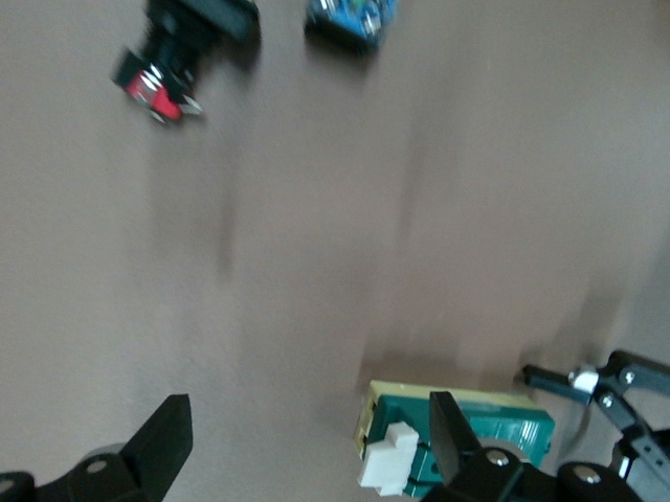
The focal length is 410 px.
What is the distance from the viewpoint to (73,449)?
0.214 m

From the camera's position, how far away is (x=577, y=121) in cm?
24.4

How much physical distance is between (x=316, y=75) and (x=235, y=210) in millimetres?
79

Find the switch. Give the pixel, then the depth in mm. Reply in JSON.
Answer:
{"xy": [391, 460], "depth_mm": 206}

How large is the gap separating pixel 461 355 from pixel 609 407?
0.099 meters

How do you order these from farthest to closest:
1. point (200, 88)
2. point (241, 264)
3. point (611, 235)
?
point (611, 235), point (241, 264), point (200, 88)

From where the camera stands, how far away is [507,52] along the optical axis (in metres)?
0.222

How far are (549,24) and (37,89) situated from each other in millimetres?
260

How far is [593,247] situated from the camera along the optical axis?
10.63 inches

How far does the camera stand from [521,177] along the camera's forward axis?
9.59 inches

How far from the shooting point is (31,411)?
204 mm

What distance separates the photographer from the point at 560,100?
23.8 cm

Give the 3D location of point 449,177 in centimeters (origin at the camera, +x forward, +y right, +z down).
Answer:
(23.2, 6.4, -4.3)

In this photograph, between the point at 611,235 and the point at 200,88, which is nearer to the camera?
the point at 200,88

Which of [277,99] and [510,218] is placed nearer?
[277,99]

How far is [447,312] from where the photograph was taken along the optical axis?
25.3cm

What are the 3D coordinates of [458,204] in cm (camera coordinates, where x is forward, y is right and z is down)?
(23.7, 7.1, -2.8)

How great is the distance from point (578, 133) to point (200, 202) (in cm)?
22.6
